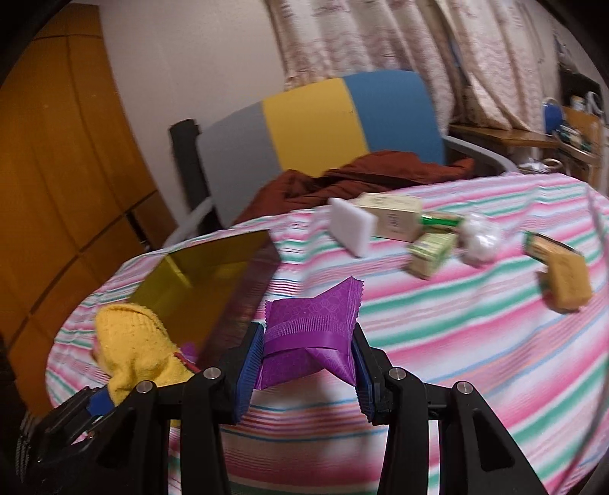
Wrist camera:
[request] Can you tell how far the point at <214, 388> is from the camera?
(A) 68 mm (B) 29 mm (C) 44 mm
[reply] (A) 68 mm
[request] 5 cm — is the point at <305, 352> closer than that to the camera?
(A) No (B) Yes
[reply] (A) No
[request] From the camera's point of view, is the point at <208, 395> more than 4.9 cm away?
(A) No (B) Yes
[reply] (B) Yes
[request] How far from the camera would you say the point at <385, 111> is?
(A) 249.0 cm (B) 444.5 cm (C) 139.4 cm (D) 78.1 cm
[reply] (D) 78.1 cm
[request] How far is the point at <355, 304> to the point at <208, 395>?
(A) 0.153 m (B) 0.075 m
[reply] (B) 0.075 m
